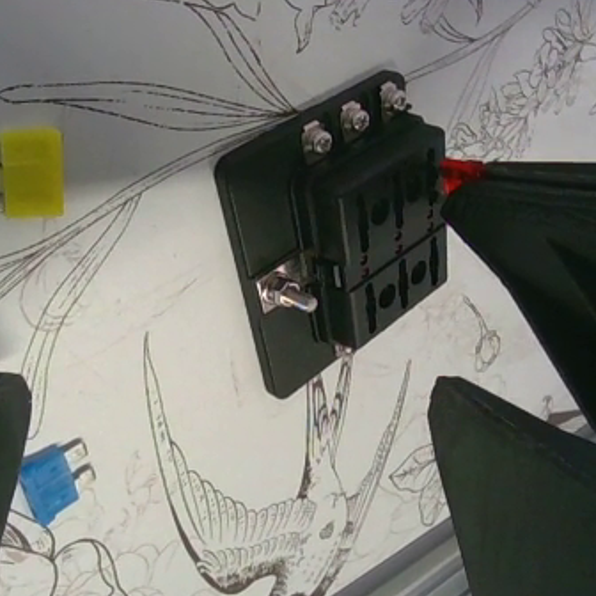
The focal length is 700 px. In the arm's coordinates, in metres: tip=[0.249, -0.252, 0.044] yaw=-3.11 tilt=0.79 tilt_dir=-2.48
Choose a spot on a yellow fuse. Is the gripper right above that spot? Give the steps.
Yellow fuse: at (27, 156)
Where the gripper would land: (112, 324)
Gap right in the picture ≈ -0.019 m
Gap up in the picture ≈ 0.047 m
Picture right, in the arm's axes = (cos(yaw), sin(yaw)) = (cos(-3.11), sin(-3.11)) = (-1.000, -0.032)
Picture up, in the arm's axes = (-sin(yaw), cos(yaw)) = (0.032, -1.000)
Move = gap right × picture right + gap up × picture up = -0.019 × (-1.000, -0.032) + 0.047 × (0.032, -1.000) = (0.021, -0.046) m
Goal = tip + move = (0.249, -0.252) + (0.021, -0.046) = (0.270, -0.298) m
Length of the move = √(0.021² + (-0.046)²) = 0.051 m
Lined up (within 0.02 m)? 0.051 ≥ 0.02, so no
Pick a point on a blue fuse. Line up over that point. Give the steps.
Blue fuse: at (50, 472)
Where the gripper would land: (112, 324)
Gap right in the picture ≈ -0.022 m
Gap up in the picture ≈ -0.035 m
Picture right, in the arm's axes = (cos(yaw), sin(yaw)) = (cos(-3.11), sin(-3.11)) = (-1.000, -0.032)
Picture up, in the arm's axes = (-sin(yaw), cos(yaw)) = (0.032, -1.000)
Move = gap right × picture right + gap up × picture up = -0.022 × (-1.000, -0.032) + (-0.035) × (0.032, -1.000) = (0.021, 0.036) m
Goal = tip + move = (0.249, -0.252) + (0.021, 0.036) = (0.270, -0.216) m
Length of the move = √(0.021² + 0.036²) = 0.042 m
Lined up before the move (within 0.02 m)? 0.042 ≥ 0.02, so no
